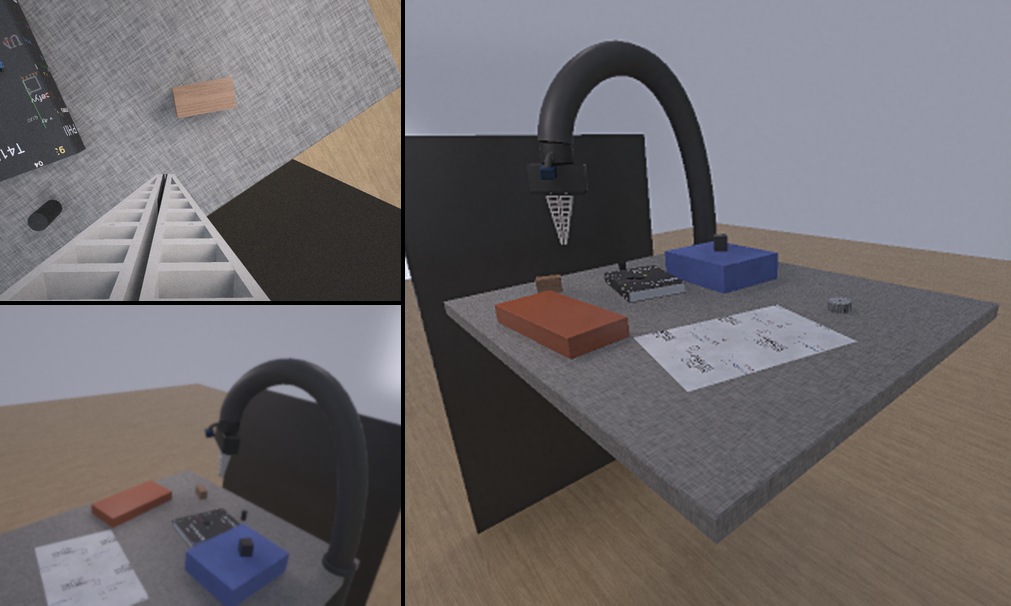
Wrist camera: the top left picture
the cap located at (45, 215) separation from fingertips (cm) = 14.5
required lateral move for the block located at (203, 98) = right
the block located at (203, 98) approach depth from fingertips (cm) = 6.6
